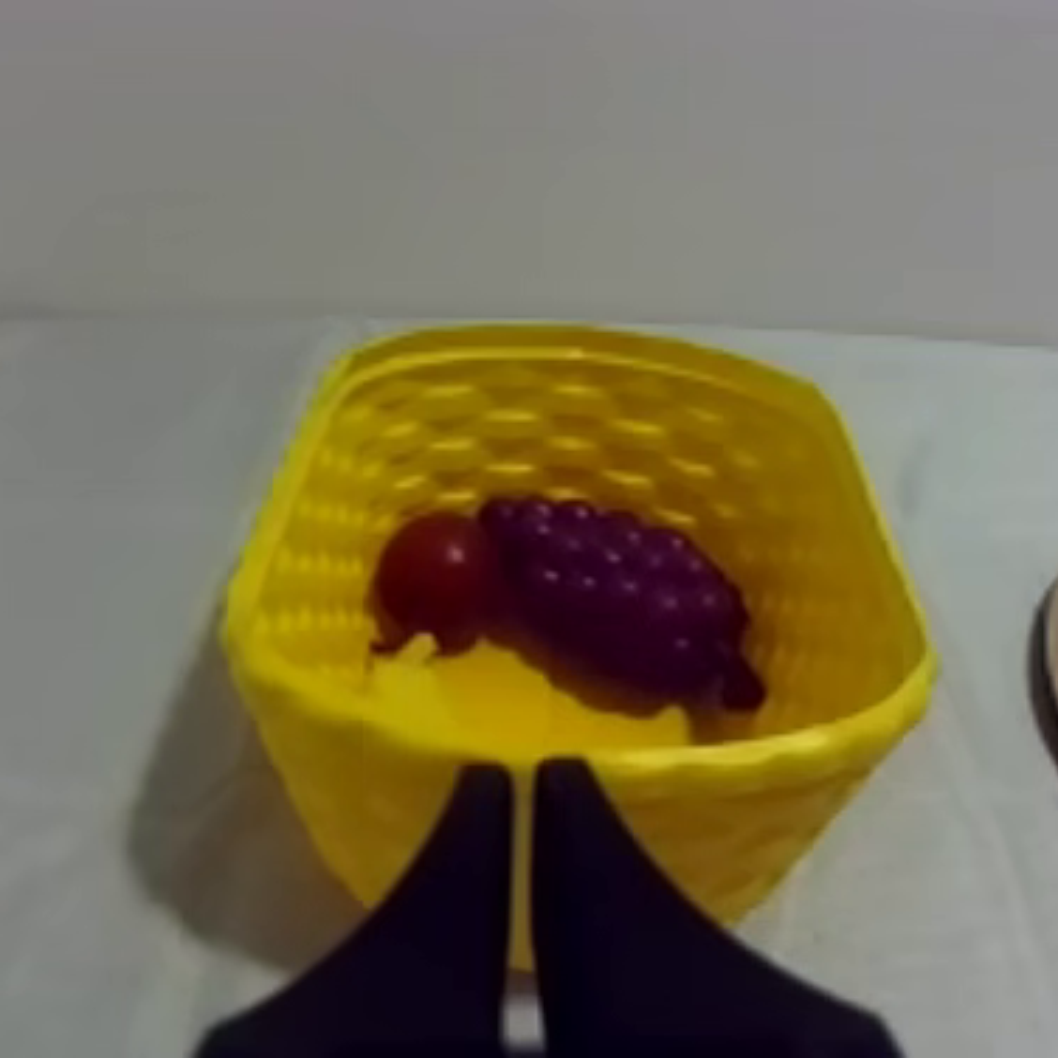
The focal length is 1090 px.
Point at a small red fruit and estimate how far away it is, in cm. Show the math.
Position in the image: (434, 572)
Endpoints: (431, 513), (431, 634)
Size in the image = 634 − 513 = 121 px
True size ≈ 4.6 cm
Distance from the camera = focal length × true size ÷ size in the image = 1090 × 4.6 ÷ 121 = 41.4 cm
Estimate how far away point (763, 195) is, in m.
0.67
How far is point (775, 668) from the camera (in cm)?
39.1
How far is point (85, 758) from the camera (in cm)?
38.4
